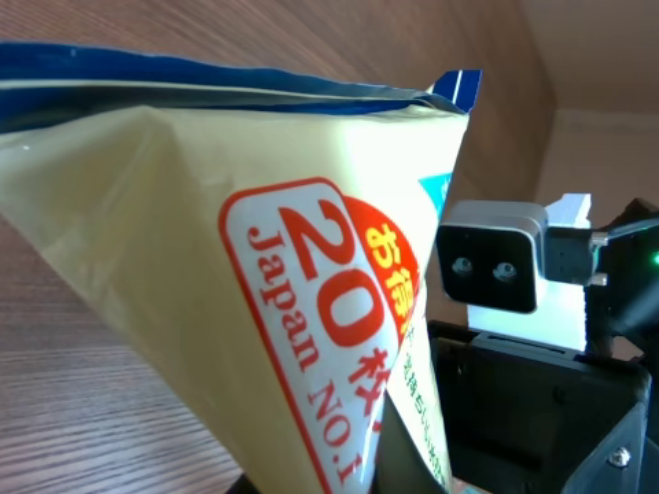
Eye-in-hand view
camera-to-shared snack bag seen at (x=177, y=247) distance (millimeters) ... 67
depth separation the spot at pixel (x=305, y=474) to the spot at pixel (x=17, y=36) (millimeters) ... 126
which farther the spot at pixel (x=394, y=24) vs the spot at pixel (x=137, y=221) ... spot at pixel (x=394, y=24)
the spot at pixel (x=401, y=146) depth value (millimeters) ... 90
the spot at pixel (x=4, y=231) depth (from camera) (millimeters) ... 204
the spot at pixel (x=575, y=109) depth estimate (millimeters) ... 842
